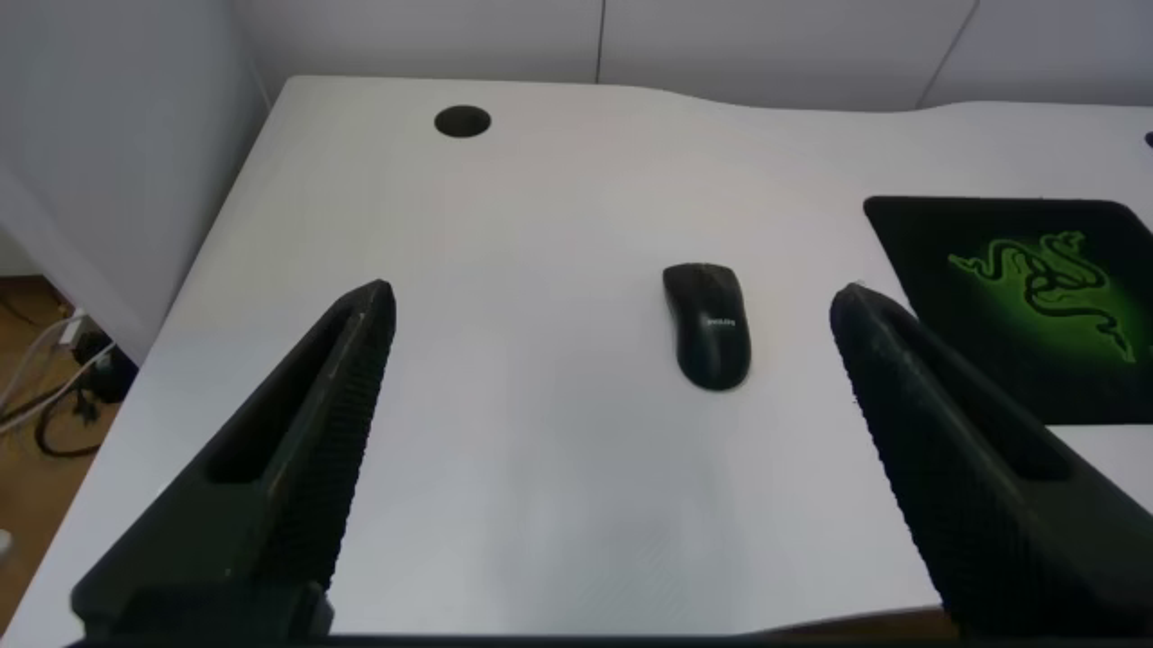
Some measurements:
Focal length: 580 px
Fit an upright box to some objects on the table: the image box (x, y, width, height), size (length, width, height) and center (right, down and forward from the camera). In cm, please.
- black computer mouse: [663, 263, 88, 128], [9.7, 5.3, 3.4], [9.7, 0.2, 44.0] cm

